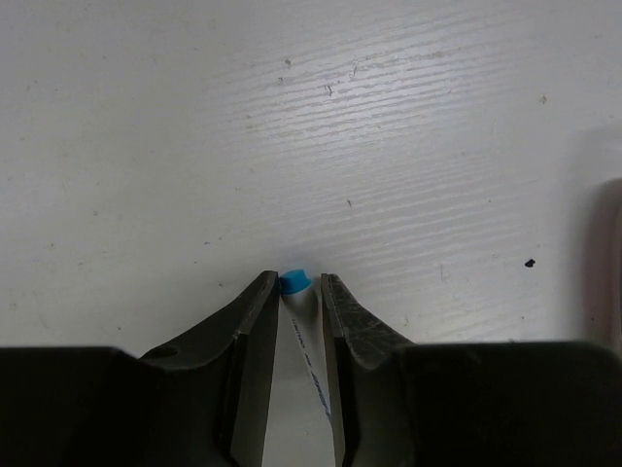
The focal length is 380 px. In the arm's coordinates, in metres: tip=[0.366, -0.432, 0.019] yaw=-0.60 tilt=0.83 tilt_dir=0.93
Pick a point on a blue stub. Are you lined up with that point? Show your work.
Blue stub: at (294, 281)
Going straight down, the gripper lands at: (298, 280)
Gap right in the image: about -0.001 m
Gap up in the image: about 0.000 m
Image right, in the arm's axes = (cos(yaw), sin(yaw)) = (cos(-0.60), sin(-0.60)) = (0.825, -0.565)
Image up, in the arm's axes = (-sin(yaw), cos(yaw)) = (0.565, 0.825)
Move = gap right * image right + gap up * image up = -0.001 * (0.825, -0.565) + 0.000 * (0.565, 0.825) = (-0.001, 0.001) m
Goal = tip + move = (0.366, -0.432) + (-0.001, 0.001) = (0.365, -0.431) m
Distance to move = sqrt((-0.001)^2 + 0.001^2) = 0.001 m
Lined up (within 0.02 m)? 0.001 < 0.02, so yes
